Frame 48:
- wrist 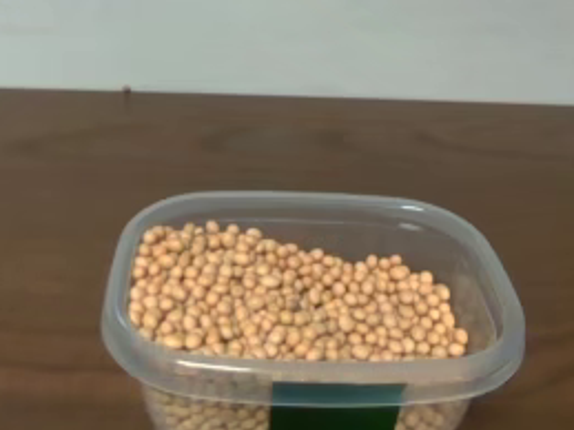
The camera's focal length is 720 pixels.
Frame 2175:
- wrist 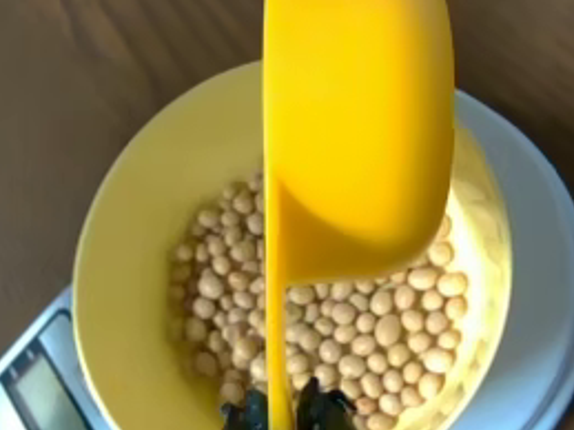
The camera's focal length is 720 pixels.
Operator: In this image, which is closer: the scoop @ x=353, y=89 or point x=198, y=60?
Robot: the scoop @ x=353, y=89
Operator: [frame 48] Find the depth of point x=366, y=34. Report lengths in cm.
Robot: 59.7 cm
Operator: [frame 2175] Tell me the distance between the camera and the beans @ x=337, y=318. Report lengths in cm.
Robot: 21.1 cm
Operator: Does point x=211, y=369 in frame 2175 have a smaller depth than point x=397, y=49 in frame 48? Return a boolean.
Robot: true
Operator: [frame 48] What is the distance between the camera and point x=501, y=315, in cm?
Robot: 27.9 cm
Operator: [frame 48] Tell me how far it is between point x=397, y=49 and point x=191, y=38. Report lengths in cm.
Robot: 17.3 cm
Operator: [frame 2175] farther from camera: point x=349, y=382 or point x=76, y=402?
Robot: point x=76, y=402
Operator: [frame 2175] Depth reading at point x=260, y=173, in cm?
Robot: 23.5 cm
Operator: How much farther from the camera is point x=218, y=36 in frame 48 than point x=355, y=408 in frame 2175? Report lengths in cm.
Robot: 38.3 cm
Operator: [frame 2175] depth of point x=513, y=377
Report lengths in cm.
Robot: 20.0 cm
